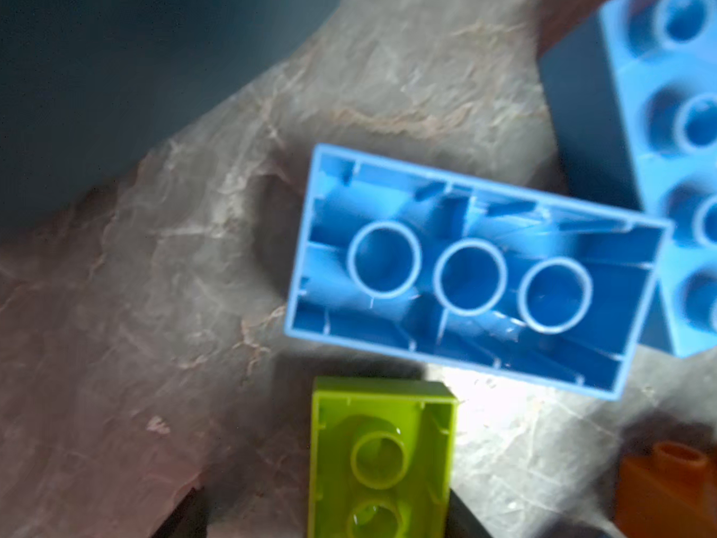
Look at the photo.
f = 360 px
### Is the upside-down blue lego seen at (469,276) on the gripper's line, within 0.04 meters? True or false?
False.

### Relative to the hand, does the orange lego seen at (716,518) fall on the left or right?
Right.

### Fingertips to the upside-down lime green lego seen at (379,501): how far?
21 millimeters.

